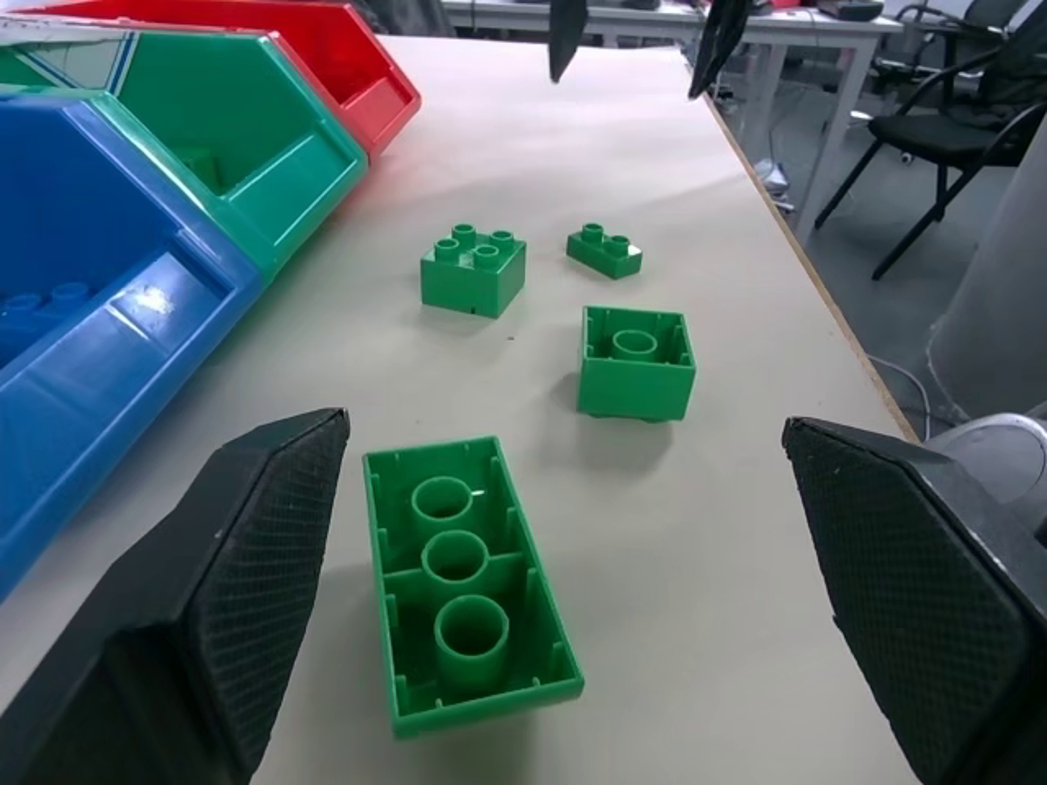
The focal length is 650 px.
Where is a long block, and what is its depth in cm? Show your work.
Location: (468, 596)
Opposite edges: (378, 596), (543, 571)
Span in pixels = √((543 - 378)² + (596 - 571)²) = 167 px
True span ≈ 2.8 cm
Depth = focal length · true span / span in pixels = 650 · 2.8 / 167 = 10.9 cm
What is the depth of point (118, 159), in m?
0.164
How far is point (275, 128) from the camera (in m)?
0.268
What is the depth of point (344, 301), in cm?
24.3
